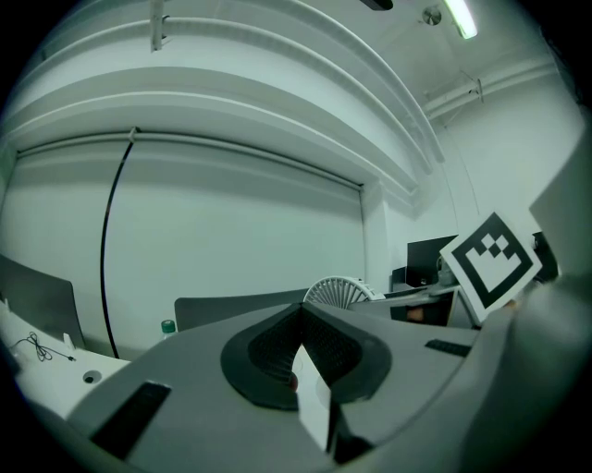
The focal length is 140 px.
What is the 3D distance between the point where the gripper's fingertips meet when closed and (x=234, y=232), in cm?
65.7

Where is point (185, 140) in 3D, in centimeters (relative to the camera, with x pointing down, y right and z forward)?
(-52.2, -62.1, 56.2)

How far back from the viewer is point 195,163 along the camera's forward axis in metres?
0.605

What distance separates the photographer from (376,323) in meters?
0.064

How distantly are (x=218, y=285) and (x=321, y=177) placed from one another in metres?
0.983

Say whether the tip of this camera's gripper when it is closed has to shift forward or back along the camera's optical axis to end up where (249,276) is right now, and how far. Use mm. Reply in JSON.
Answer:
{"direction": "forward", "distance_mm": 571}

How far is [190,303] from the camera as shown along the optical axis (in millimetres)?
317

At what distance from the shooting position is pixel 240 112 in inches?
21.22

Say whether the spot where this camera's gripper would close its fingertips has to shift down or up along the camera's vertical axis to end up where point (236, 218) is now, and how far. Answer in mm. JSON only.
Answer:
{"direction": "up", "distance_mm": 138}

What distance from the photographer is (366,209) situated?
3.851ft

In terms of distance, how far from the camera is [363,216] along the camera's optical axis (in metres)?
1.198

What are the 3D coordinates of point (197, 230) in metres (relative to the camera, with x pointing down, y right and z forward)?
(-0.020, -0.480, 0.588)

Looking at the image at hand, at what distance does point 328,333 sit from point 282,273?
2.387 ft

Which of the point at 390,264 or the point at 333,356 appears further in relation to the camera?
the point at 390,264

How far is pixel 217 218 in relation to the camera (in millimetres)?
642

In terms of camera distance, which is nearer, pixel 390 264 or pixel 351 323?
pixel 351 323

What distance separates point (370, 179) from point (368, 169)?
0.144 metres

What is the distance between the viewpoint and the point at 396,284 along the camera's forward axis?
0.920 meters

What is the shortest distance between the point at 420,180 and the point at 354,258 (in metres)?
1.578

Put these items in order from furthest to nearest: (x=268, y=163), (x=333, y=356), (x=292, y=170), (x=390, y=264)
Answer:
1. (x=390, y=264)
2. (x=292, y=170)
3. (x=268, y=163)
4. (x=333, y=356)

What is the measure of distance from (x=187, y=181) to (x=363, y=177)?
4.173ft

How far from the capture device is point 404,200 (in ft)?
4.630

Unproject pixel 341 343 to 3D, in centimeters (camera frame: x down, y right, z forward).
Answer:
(5.6, 2.3, 6.0)

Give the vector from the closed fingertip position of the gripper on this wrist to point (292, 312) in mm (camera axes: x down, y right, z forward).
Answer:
(4, -11, -15)

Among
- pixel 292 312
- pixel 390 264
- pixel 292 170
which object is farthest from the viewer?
pixel 390 264

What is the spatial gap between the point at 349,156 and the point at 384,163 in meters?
0.554

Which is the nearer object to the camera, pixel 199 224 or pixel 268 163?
pixel 199 224
